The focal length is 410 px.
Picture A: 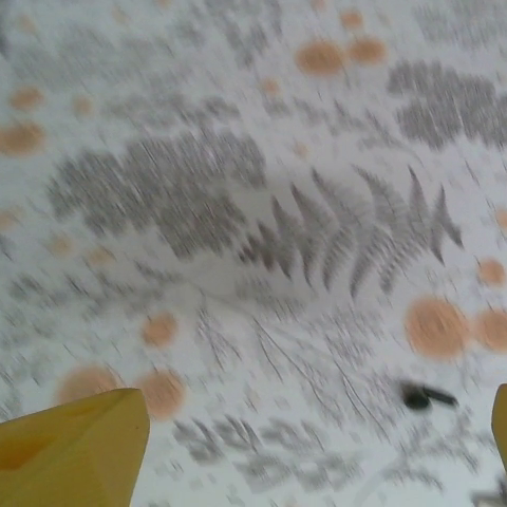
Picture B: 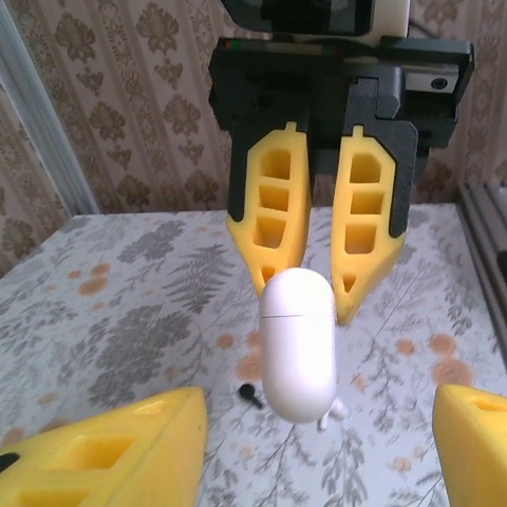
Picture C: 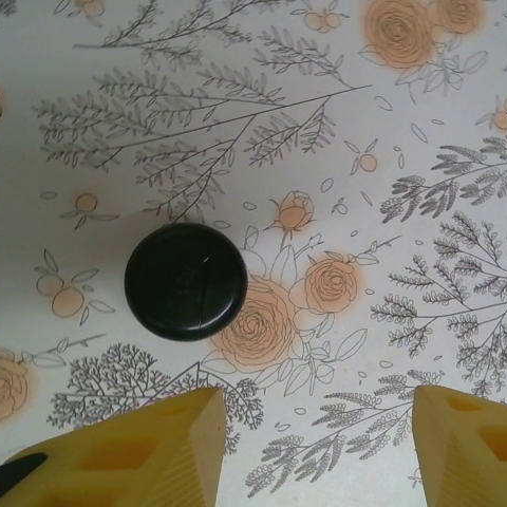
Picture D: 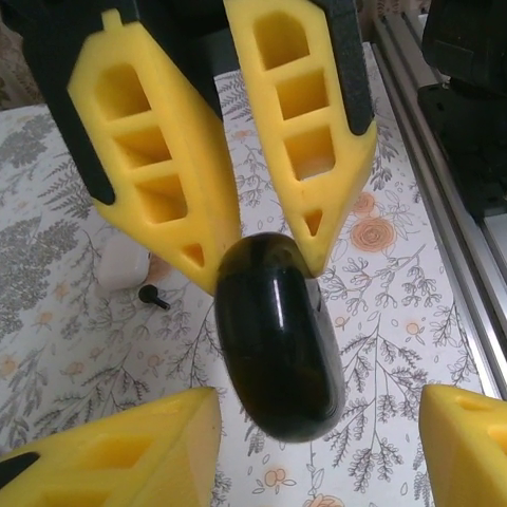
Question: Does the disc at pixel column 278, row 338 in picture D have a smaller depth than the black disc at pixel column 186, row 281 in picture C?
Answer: Yes

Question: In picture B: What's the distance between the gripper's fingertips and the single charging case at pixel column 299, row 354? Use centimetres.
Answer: ~2 cm

